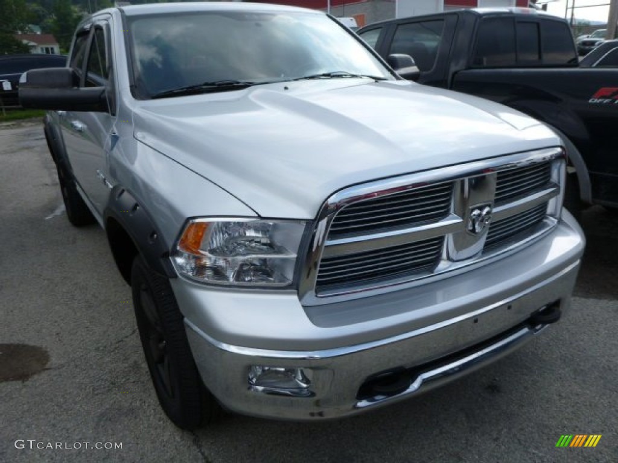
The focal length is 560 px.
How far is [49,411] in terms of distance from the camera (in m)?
2.62

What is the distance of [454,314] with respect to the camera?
1.96m

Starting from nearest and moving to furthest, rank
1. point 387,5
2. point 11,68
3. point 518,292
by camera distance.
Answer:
point 518,292
point 11,68
point 387,5

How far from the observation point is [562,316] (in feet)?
8.21

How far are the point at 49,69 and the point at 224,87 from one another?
106cm

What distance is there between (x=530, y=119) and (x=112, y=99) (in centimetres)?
212

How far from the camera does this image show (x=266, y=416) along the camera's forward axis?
6.31 ft

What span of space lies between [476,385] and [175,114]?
6.30 feet

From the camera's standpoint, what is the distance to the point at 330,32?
376 centimetres

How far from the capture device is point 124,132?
2.79 meters

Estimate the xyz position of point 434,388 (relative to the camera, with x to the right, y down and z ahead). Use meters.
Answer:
(0.46, 0.57, 2.05)

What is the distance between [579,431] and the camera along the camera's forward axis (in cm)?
237

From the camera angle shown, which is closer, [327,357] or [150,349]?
[327,357]

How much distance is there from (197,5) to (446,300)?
254 centimetres

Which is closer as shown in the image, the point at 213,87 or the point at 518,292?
the point at 518,292

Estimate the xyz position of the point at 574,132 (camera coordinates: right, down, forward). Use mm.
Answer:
(1749, -655, 3709)

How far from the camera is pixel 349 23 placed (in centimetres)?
1630

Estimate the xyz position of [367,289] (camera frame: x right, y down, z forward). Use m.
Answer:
(0.20, 0.20, 1.95)

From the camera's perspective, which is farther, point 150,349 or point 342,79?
point 342,79

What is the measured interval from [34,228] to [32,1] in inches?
3044

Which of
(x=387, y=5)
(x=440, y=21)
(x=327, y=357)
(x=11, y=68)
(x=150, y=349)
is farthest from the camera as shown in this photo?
(x=387, y=5)

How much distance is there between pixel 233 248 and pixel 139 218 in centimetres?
57

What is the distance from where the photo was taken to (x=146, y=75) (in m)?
2.97
